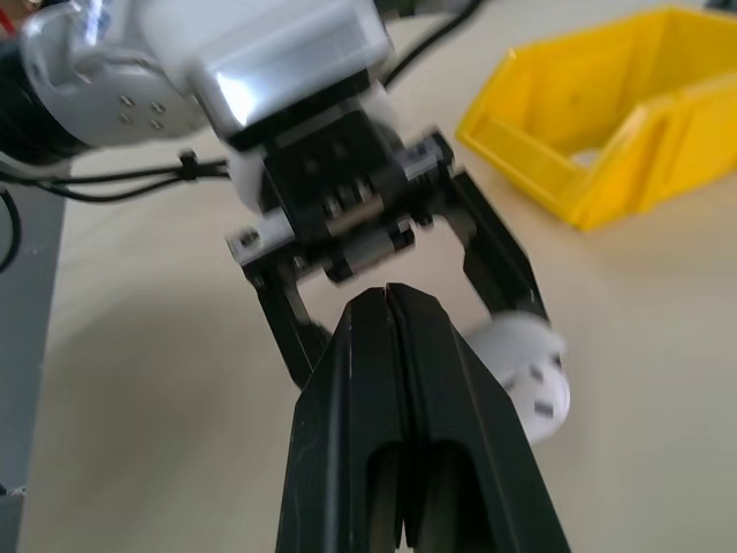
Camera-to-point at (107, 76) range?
0.188 m.
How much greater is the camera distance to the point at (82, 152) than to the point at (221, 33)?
0.127 m.
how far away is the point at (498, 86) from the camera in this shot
0.319 m.
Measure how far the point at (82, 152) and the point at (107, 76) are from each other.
0.057 m.
